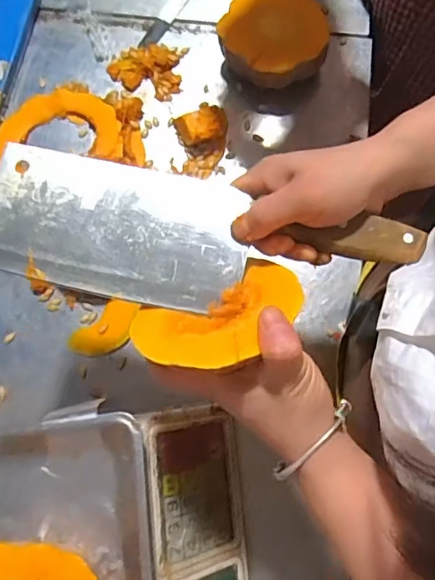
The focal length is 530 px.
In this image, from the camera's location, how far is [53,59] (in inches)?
25.01

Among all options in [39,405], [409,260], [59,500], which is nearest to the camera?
[409,260]

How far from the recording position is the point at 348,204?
13.04 inches

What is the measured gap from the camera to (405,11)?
55.8 cm

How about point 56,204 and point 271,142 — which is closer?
point 56,204

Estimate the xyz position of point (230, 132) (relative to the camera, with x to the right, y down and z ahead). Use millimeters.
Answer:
(18, -184, 594)

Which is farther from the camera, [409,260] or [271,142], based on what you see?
[271,142]

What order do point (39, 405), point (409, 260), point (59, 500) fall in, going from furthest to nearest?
point (39, 405) > point (59, 500) > point (409, 260)

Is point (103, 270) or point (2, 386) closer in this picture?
point (103, 270)

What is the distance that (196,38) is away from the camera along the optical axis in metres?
0.64

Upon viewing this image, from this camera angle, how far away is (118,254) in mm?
359

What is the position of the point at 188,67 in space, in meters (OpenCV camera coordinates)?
(-0.033, -0.273, 0.624)

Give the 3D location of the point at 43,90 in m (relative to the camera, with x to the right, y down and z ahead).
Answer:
(-0.205, -0.243, 0.636)

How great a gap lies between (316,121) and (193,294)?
1.160ft

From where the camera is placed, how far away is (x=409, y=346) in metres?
0.28

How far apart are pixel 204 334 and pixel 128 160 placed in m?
0.33

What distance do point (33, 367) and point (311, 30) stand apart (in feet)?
1.56

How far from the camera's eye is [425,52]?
1.896 ft

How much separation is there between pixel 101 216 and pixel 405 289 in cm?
20.6

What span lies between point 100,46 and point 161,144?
15.5 cm

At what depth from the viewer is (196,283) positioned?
1.157ft

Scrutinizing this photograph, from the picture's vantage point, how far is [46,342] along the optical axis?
565 mm

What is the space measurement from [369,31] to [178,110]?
25.8 cm
